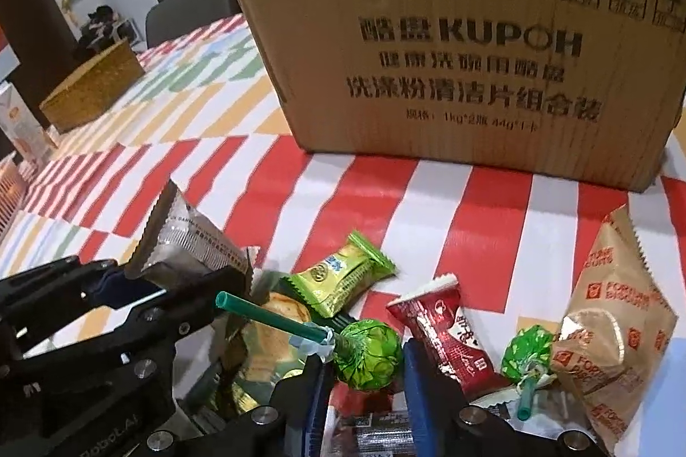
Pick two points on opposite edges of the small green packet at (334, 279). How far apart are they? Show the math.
Real span ≈ 4.3 cm
Edges: (302, 301), (380, 250)
Apparent span = √((380 − 302)² + (301 − 250)²) = 93 px
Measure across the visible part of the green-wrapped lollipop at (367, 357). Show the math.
Real span ≈ 2.5 cm
Edges: (367, 318), (367, 391)
Apparent span = 391 − 318 = 73 px
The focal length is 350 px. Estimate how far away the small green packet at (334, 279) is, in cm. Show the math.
Distance from the camera = focal length × real span / apparent span = 350 × 4.3 / 93 = 16.2 cm
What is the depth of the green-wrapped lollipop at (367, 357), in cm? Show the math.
Distance from the camera = focal length × real span / apparent span = 350 × 2.5 / 73 = 12.0 cm
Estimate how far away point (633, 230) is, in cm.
11.3
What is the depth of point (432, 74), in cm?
15.4
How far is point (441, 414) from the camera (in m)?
0.08
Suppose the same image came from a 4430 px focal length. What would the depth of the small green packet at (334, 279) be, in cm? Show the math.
Distance from the camera = focal length × real span / apparent span = 4430 × 4.3 / 93 = 204.8 cm
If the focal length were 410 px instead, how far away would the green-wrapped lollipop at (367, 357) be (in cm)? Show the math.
Distance from the camera = focal length × real span / apparent span = 410 × 2.5 / 73 = 14.0 cm
